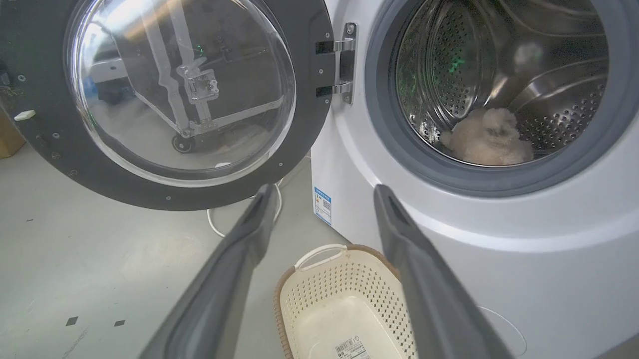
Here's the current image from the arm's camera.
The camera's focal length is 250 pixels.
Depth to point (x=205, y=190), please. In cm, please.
45.2 centimetres
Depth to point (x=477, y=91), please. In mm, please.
644 millimetres
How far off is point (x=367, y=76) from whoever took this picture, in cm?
43.7 centimetres
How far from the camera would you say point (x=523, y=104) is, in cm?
56.9 centimetres
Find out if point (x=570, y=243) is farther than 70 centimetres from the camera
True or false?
false
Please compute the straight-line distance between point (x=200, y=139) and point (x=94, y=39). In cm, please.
16.6 centimetres
